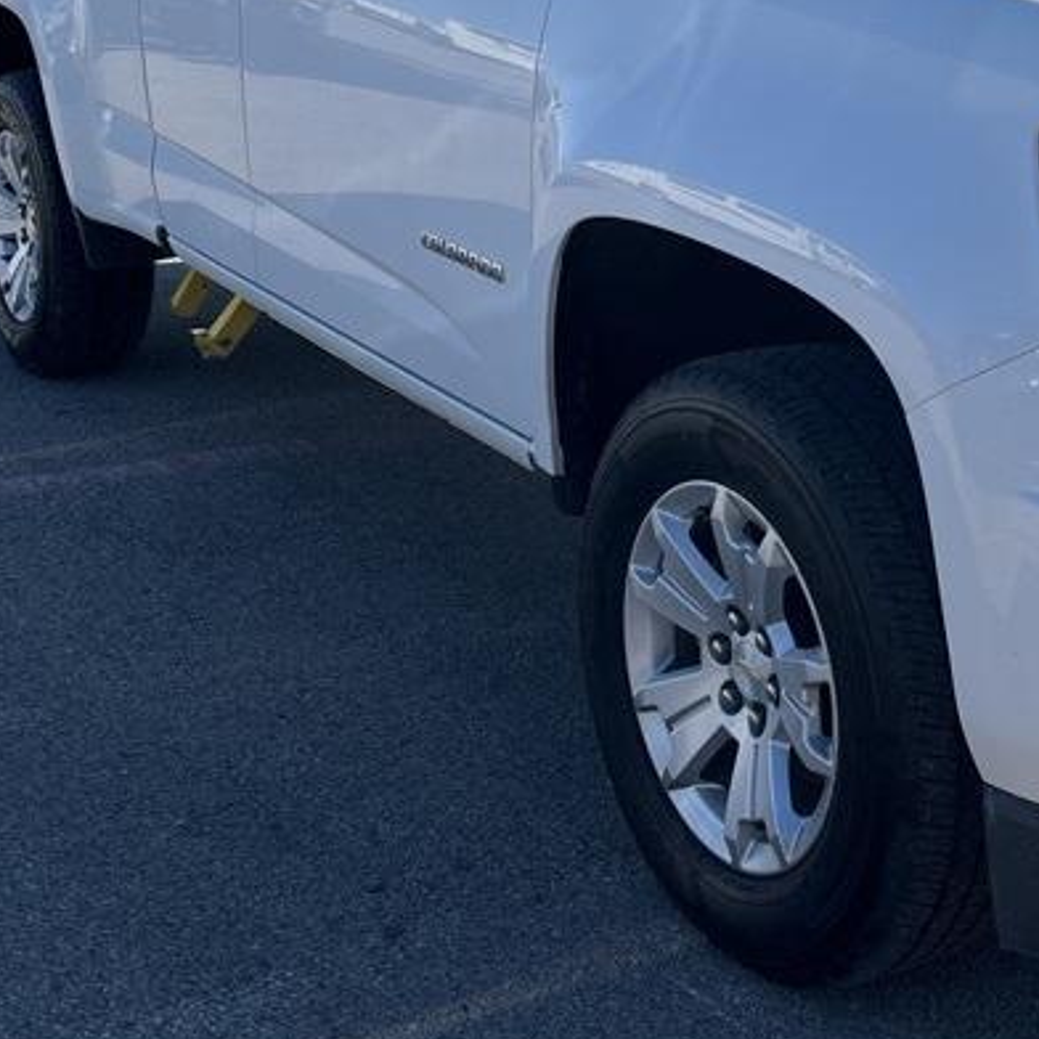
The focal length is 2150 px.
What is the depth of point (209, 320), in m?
5.297
